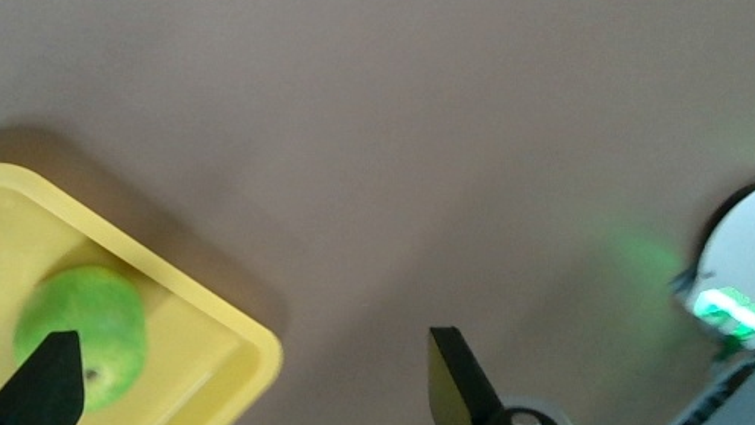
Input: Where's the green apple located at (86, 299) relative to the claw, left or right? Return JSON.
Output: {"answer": "left"}
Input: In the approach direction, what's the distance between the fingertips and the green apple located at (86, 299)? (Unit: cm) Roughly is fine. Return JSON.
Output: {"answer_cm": 17}
